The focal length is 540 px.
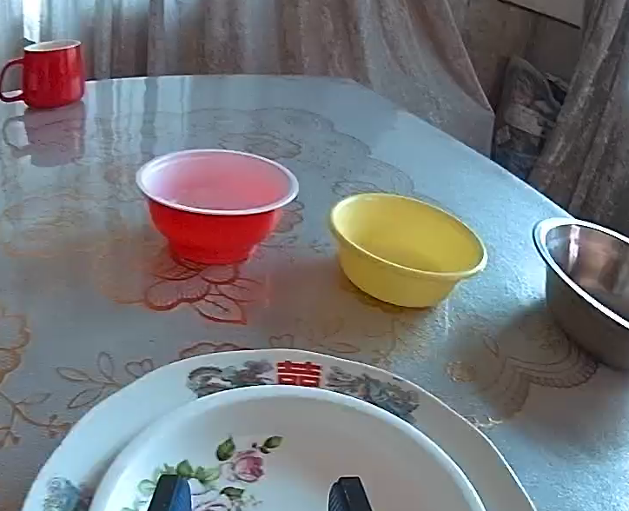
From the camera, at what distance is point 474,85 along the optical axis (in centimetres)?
209.4

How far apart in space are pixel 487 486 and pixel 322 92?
2.483 ft

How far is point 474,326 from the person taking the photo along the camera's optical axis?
36.8 centimetres

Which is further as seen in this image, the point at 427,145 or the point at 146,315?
the point at 427,145

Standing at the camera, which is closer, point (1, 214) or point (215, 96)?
point (1, 214)

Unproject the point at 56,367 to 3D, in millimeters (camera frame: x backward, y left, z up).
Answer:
(-267, 143, -59)

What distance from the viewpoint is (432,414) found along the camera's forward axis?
0.233 metres

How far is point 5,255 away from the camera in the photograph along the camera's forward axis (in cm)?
34.8

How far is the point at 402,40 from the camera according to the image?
74.80 inches

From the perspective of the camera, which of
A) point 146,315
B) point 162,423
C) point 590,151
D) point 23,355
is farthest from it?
point 590,151

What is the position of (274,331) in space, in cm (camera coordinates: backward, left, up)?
(-32.5, 2.5, -4.7)

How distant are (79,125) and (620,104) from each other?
233.5cm

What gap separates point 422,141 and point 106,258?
48.9 centimetres

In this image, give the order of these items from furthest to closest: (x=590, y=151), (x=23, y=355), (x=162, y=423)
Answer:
1. (x=590, y=151)
2. (x=23, y=355)
3. (x=162, y=423)

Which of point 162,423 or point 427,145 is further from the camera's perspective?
point 427,145

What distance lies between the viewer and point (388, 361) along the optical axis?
0.318 meters

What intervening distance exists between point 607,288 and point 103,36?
175.0 cm

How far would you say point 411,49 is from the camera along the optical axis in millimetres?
1925

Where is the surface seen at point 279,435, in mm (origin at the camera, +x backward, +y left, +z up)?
(-225, 15, -79)

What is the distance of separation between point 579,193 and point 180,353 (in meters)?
2.482

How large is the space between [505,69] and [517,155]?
1.718ft

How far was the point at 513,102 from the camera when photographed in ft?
8.438

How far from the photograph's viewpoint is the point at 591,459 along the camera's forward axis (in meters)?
0.276
